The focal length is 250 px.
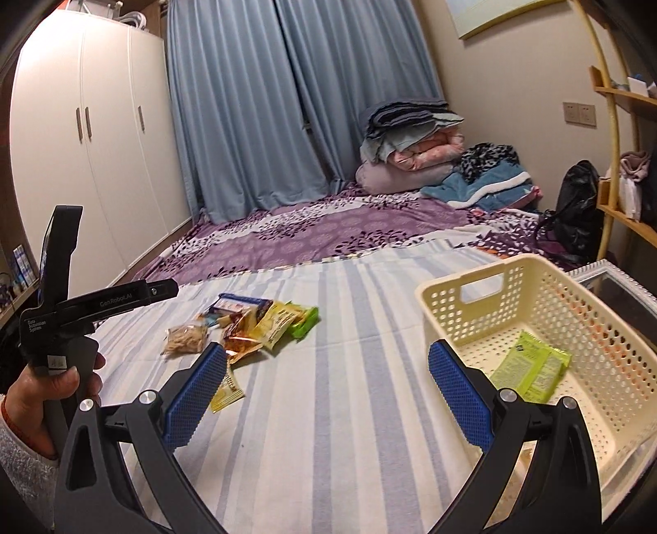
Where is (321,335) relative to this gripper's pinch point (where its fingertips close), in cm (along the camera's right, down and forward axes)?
(-1.1, 6.3, 24.9)

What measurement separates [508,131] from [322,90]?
44.13 inches

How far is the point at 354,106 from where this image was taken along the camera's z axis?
56.86 inches

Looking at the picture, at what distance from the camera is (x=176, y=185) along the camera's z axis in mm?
1363

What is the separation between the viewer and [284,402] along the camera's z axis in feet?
0.904

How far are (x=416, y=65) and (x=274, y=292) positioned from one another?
1.738m

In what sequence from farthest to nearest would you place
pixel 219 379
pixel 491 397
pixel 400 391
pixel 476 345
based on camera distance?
1. pixel 476 345
2. pixel 400 391
3. pixel 219 379
4. pixel 491 397

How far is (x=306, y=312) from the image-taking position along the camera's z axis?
15.83 inches

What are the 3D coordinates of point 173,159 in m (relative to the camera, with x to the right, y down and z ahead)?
(-1.020, -0.733, 1.318)

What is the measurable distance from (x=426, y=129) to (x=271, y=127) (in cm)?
91.5

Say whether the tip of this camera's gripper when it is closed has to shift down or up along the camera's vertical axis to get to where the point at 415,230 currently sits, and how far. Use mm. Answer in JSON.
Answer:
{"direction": "up", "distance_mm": 187}

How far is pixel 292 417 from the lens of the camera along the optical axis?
0.833 feet

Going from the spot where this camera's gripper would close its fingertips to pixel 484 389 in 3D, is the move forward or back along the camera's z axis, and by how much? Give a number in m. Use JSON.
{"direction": "back", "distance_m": 0.060}

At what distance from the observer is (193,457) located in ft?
0.668

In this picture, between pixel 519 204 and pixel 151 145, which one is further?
pixel 151 145

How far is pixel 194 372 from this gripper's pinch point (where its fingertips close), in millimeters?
71

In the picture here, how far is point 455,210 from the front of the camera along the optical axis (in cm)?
98.2

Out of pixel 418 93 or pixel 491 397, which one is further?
pixel 418 93

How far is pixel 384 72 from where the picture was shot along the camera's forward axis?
1.301 metres

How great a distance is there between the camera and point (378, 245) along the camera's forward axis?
0.852m

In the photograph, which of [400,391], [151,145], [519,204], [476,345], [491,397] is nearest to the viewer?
[491,397]

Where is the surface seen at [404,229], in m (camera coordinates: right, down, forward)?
(0.292, -0.160, 0.929)

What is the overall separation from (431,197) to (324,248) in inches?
25.18

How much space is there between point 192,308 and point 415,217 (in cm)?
87.3

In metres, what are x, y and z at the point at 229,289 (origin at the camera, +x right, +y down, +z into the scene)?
(-0.305, 0.057, 0.739)

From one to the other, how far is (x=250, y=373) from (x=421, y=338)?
0.246 metres
